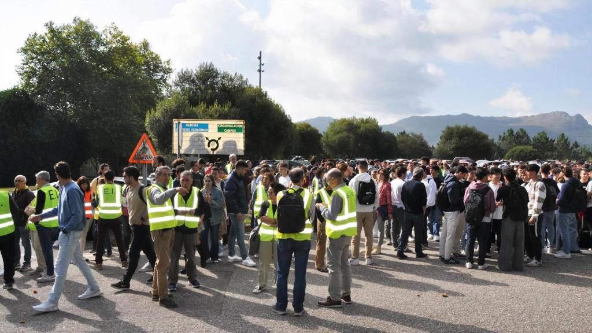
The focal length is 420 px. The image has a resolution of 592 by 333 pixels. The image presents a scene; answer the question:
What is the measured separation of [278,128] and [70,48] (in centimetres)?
1945

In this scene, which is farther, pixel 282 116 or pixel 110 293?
pixel 282 116

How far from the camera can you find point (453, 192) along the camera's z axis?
27.2 ft

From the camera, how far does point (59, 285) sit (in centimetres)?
568

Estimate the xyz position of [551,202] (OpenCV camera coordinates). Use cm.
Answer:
(530, 74, 873)

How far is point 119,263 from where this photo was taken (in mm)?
8398

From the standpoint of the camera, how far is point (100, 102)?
37500mm

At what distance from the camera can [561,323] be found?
17.3 feet

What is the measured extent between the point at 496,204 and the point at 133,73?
3926 centimetres

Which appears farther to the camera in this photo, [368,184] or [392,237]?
[392,237]

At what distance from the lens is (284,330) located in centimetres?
498

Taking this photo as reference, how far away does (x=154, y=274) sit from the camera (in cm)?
608

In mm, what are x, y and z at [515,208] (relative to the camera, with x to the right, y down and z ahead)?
(4064, 787, 7809)

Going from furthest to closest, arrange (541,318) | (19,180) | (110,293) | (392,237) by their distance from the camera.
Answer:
(392,237) > (19,180) > (110,293) > (541,318)

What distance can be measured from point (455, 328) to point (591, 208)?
6.80 meters

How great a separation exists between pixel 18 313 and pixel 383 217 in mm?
6982

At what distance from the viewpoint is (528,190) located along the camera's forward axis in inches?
356

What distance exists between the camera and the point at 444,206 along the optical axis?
8453 mm

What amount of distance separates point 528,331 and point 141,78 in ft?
136

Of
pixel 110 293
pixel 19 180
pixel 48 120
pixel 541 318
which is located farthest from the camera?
pixel 48 120

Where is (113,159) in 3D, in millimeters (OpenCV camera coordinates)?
(-18171, -662, 42000)

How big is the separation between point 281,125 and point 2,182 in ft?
76.6
